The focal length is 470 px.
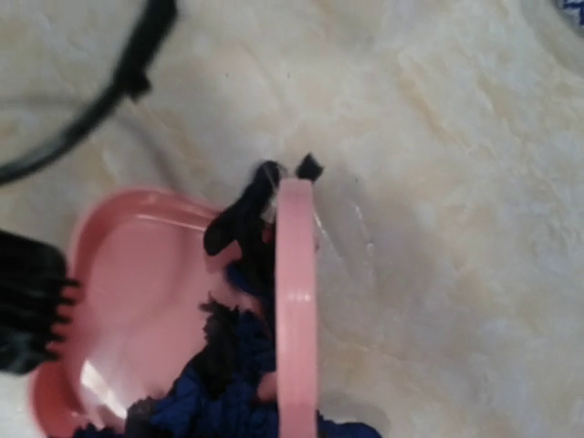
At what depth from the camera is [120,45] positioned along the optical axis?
10.95 inches

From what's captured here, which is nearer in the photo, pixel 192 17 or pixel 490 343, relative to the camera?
pixel 490 343

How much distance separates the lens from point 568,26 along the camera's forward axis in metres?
0.309

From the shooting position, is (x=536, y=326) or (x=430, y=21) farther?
(x=430, y=21)

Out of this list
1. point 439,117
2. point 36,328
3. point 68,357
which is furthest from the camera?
point 439,117

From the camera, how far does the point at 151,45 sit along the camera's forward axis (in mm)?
94

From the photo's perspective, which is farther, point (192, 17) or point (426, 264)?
point (192, 17)

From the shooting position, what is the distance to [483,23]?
30.2 cm

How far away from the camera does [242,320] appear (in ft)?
0.787

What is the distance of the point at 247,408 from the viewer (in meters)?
0.222

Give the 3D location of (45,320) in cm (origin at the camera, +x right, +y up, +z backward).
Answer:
(-5.8, -2.4, -10.3)

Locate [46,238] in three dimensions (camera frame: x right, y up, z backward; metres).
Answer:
(-0.137, -0.011, -0.248)

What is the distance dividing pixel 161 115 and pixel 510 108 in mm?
224

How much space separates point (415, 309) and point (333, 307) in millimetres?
47

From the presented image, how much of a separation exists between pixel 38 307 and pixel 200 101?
19.5 centimetres

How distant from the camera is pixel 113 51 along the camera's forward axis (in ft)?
0.908

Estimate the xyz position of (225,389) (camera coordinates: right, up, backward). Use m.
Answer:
(-0.031, -0.085, -0.224)

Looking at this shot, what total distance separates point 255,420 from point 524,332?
16.4 cm

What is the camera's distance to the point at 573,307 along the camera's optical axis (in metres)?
0.260

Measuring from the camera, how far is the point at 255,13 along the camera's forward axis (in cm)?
28.9

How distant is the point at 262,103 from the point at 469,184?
0.444ft

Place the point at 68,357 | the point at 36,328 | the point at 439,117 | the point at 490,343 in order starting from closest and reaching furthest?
the point at 36,328 < the point at 68,357 < the point at 490,343 < the point at 439,117

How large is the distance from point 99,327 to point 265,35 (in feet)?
0.664
